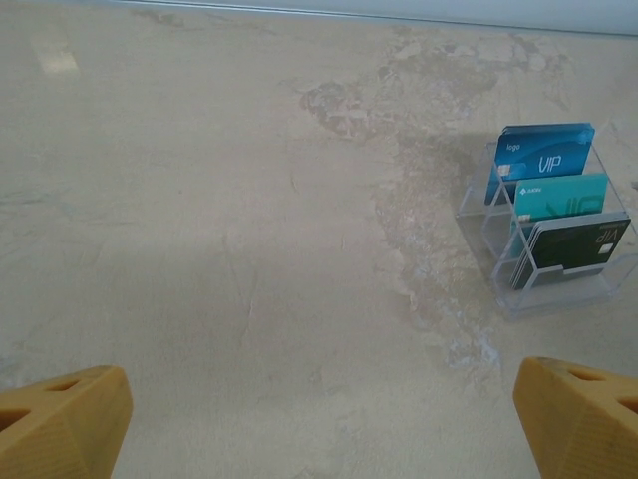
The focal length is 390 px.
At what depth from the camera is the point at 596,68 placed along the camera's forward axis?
511mm

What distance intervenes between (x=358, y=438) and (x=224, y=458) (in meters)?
0.076

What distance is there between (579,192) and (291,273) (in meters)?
0.228

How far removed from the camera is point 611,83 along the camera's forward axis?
19.55 inches

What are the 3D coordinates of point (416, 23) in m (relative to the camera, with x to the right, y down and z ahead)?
(0.129, -0.271, 0.490)

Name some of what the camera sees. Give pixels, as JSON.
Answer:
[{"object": "clear acrylic stand", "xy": [544, 272]}]

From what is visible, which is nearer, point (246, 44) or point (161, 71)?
point (161, 71)

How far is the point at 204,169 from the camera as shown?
0.310 meters

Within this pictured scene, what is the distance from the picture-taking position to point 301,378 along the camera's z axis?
23.9 centimetres

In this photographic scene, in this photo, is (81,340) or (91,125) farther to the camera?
(91,125)

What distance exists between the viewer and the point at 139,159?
0.304 m

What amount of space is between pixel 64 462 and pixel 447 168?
1.148ft

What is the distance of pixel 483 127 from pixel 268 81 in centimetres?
22.5

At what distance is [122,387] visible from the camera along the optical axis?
0.092 meters

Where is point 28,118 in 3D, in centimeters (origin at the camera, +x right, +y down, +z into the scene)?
(-22.9, -9.5, 30.6)

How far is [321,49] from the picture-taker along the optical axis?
1.389 ft

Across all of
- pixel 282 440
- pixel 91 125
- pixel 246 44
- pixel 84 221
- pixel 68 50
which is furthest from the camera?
pixel 246 44

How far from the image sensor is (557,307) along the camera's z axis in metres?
0.299
